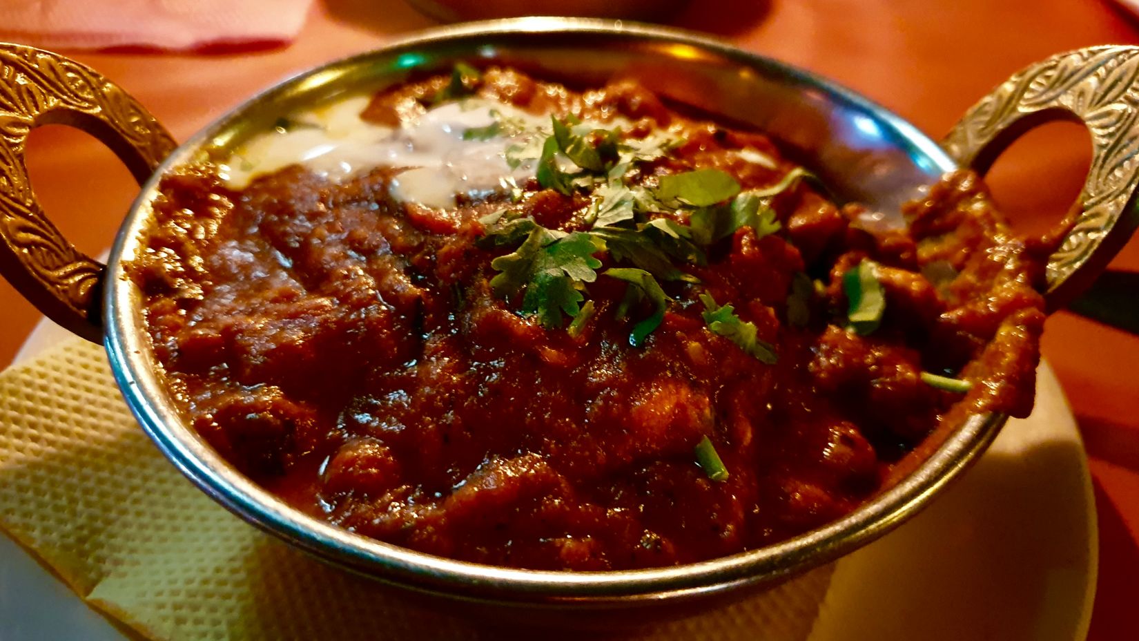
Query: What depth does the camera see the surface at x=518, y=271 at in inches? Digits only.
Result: 6.7
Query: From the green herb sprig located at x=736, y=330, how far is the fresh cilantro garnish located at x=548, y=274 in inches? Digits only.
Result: 1.3
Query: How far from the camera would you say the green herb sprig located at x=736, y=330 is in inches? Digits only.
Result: 6.7
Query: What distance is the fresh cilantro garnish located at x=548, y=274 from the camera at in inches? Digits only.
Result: 6.6
